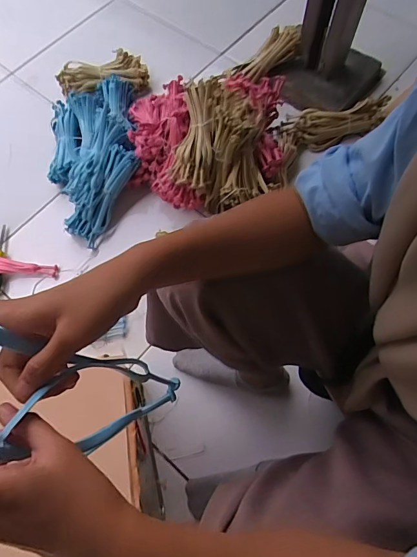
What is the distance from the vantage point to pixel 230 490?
36.8 cm

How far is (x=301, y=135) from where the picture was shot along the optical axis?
0.841m

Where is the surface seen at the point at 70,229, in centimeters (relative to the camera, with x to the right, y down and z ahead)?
(-28.9, -10.2, 81.5)

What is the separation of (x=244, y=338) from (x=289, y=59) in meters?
0.740

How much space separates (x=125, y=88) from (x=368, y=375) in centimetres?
81.0

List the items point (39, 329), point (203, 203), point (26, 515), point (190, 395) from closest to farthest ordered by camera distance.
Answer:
1. point (26, 515)
2. point (39, 329)
3. point (190, 395)
4. point (203, 203)

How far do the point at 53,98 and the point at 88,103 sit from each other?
0.833ft

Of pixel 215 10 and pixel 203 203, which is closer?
pixel 203 203

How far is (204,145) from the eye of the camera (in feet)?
2.349

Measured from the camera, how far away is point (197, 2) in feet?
4.382

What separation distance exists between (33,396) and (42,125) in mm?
1039

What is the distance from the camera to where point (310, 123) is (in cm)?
83.5

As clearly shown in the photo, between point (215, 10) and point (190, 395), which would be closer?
point (190, 395)

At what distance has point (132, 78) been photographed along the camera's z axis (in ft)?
3.015

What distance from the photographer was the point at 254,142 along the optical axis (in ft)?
2.434

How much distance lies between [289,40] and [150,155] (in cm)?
40.6

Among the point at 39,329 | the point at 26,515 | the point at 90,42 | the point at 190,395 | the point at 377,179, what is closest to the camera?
the point at 26,515

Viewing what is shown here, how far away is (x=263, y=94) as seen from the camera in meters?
0.813

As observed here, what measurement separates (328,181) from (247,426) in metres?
0.491

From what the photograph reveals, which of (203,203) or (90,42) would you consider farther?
(90,42)

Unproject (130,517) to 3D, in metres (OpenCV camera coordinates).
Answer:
(-0.047, 0.143, 0.233)

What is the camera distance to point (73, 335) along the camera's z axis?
0.809ft

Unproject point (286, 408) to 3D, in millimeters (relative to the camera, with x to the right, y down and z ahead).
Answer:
(139, 230, 691)
